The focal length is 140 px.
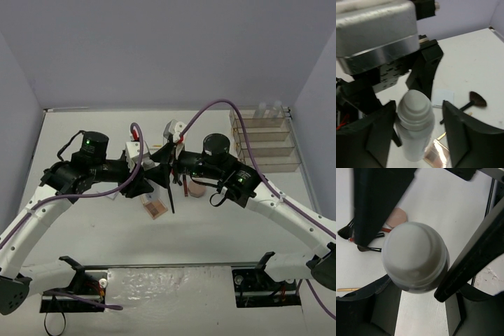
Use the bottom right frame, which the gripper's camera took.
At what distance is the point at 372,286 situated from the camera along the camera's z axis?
9.1 cm

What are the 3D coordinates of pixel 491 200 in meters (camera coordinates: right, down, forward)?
(0.255, -0.184, 0.473)

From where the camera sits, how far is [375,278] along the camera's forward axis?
1.307 ft

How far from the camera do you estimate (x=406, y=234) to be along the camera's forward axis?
0.185ft

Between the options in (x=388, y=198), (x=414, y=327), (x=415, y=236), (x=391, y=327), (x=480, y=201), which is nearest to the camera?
(x=415, y=236)

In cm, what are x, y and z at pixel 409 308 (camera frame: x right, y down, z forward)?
(-2.9, 15.7, 38.2)

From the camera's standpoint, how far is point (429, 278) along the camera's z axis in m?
0.07

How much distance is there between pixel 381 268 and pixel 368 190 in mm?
363

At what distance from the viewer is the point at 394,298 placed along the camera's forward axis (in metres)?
0.11

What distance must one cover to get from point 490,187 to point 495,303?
0.57 meters

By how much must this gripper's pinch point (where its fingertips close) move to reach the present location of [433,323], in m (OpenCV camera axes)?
(0.034, 0.181, 0.224)

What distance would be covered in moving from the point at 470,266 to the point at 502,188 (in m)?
0.55

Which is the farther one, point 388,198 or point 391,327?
point 391,327

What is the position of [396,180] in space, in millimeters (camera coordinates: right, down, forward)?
(-13, -39, 75)

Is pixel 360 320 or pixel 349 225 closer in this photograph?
pixel 360 320

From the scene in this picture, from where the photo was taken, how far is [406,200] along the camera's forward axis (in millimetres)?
465

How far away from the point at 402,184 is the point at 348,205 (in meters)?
0.45

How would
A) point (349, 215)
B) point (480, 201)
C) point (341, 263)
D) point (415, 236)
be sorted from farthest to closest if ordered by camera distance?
point (480, 201)
point (349, 215)
point (341, 263)
point (415, 236)

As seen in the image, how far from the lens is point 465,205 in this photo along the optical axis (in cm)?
46.9

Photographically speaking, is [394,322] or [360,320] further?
[394,322]

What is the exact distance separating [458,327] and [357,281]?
0.38m

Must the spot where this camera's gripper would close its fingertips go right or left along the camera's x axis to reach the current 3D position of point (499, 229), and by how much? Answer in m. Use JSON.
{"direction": "right", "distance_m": 0.024}

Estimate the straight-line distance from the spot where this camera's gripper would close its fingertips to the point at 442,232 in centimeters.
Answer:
31.0

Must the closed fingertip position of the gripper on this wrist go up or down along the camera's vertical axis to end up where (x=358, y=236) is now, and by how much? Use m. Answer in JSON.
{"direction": "up", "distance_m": 0.028}

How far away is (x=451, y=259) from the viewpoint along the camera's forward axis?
0.42 m

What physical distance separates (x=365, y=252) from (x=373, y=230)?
36.0cm

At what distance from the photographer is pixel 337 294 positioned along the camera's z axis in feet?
1.26
